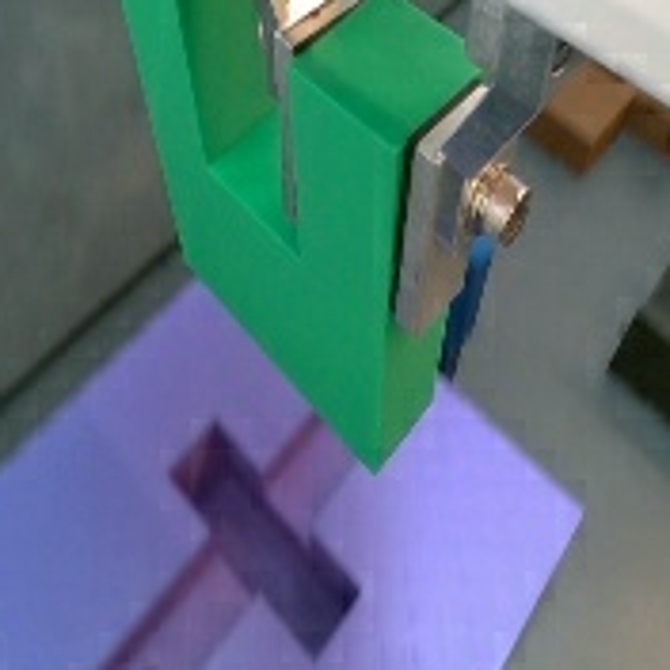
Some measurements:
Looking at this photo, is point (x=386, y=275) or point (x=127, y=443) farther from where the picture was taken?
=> Point (x=127, y=443).
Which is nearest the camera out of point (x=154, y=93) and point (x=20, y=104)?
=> Point (x=154, y=93).
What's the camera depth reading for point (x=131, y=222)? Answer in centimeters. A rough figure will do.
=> Approximately 42 cm.
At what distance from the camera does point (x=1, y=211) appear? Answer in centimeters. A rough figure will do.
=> Approximately 37 cm.
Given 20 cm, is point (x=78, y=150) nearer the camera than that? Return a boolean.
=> False
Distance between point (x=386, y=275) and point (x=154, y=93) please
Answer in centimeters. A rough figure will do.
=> Approximately 9 cm.
